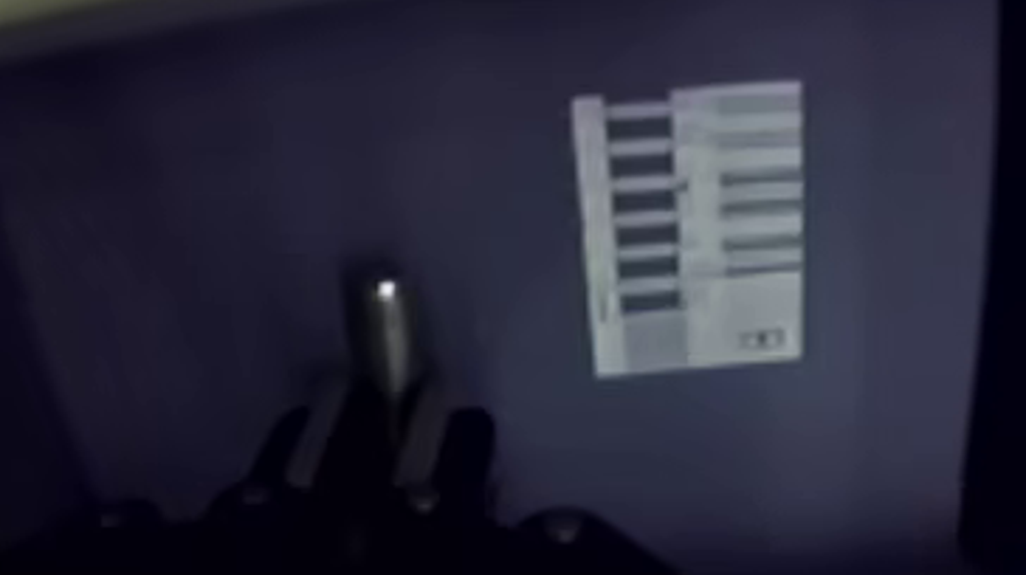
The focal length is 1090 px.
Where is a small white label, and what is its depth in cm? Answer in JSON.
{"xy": [691, 193], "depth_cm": 17.2}
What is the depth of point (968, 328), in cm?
18.5
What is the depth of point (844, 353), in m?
0.19
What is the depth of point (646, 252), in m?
0.18
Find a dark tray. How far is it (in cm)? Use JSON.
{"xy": [128, 170], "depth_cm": 16.8}
